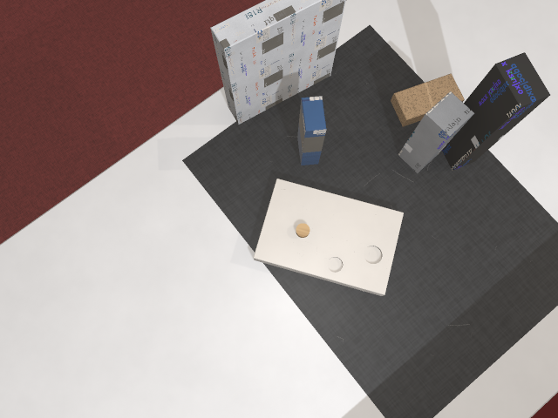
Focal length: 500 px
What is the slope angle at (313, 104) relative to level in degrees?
0
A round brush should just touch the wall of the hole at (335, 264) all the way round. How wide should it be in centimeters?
1.7
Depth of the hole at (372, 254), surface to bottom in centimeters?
0.3
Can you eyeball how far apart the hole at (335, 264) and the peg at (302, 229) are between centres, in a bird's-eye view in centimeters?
5.1
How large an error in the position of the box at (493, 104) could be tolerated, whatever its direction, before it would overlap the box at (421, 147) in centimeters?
0.7
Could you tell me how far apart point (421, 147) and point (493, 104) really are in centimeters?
9.4
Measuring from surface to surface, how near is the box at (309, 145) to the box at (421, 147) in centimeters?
9.5
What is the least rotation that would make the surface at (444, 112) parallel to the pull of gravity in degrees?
90
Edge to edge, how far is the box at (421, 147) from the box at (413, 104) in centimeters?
1.7
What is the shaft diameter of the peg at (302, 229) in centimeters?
1.5
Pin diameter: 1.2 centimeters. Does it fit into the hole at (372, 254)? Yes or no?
yes
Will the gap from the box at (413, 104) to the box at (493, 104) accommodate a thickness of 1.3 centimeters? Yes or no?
yes
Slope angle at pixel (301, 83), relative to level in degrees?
90
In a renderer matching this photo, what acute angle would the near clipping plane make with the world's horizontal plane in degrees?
14
